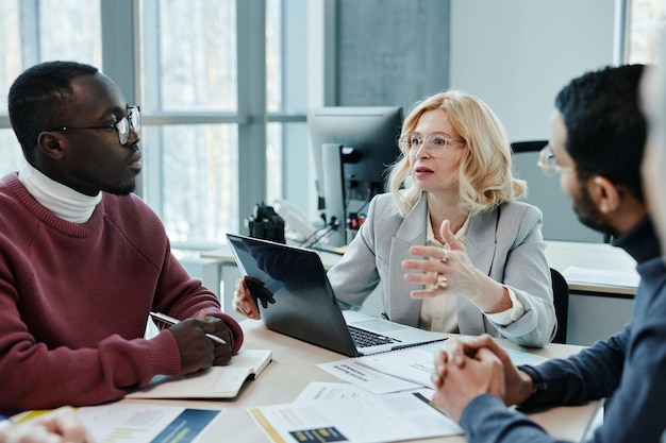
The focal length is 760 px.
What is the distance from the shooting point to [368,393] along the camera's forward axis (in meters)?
1.41

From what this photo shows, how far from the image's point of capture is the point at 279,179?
469 cm

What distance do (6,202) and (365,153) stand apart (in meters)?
1.78

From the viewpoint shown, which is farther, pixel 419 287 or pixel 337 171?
pixel 337 171

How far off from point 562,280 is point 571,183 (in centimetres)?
104

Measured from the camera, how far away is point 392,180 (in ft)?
7.13

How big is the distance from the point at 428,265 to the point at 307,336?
375mm

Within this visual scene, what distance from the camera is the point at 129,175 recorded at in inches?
63.0

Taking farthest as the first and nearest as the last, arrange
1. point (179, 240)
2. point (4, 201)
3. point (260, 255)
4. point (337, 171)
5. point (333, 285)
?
point (179, 240), point (337, 171), point (333, 285), point (260, 255), point (4, 201)

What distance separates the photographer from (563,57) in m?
4.64

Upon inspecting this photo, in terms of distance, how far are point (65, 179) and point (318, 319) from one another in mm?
606

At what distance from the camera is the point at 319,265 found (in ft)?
5.09

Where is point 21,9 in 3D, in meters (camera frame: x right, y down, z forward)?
(-1.20, -0.82, 2.95)

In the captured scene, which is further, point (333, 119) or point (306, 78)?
point (306, 78)

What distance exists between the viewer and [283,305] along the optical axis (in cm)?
178

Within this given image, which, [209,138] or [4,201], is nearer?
[4,201]

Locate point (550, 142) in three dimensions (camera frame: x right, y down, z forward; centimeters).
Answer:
(35, -13, 124)

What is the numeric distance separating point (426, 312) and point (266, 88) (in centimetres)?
221

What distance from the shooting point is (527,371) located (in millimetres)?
1379

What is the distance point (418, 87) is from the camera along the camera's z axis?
4758 millimetres

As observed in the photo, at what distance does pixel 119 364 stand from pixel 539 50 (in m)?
3.95

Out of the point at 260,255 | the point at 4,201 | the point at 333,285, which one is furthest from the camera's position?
the point at 333,285

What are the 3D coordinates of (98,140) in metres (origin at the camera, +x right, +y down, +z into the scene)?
(-0.48, -0.16, 1.55)
